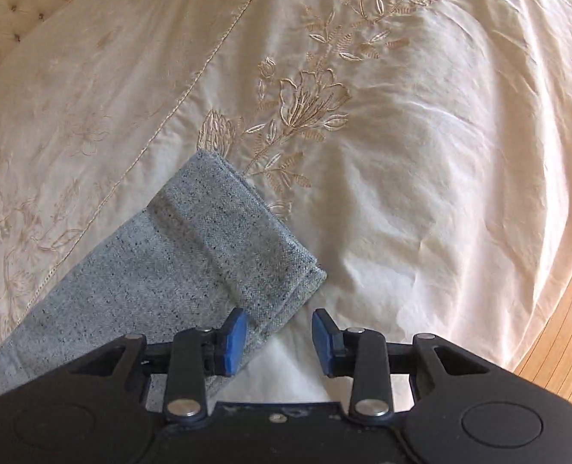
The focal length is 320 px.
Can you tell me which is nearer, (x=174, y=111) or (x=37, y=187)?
(x=174, y=111)

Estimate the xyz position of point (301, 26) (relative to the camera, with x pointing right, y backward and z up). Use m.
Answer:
(0.013, -0.218, 0.166)

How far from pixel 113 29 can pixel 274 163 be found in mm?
551

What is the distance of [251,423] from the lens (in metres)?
0.05

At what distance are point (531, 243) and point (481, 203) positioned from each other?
0.150 ft

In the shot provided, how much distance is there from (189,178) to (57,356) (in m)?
0.17

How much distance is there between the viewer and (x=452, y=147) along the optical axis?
0.17 metres

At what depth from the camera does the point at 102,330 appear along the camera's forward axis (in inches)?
7.26

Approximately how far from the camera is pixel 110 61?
1.258 ft

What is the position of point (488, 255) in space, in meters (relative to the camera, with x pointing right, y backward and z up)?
(0.126, -0.170, -0.014)

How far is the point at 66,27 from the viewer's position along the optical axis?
2.381 ft

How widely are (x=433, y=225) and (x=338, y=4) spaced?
7.34 inches

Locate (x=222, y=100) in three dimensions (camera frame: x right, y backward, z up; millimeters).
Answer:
(-52, -247, 110)

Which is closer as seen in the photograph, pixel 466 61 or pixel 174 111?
pixel 466 61

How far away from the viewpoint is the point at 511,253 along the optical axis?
165 mm

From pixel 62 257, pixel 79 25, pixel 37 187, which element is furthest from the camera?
pixel 79 25

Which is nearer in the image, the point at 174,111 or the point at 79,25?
the point at 174,111

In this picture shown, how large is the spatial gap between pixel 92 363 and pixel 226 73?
0.25m

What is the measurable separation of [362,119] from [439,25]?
0.10 metres

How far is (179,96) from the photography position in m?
0.28

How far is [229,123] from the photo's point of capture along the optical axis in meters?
0.24

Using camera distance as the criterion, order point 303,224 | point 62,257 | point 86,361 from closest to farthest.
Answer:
point 86,361, point 303,224, point 62,257

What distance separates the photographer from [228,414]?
54 millimetres
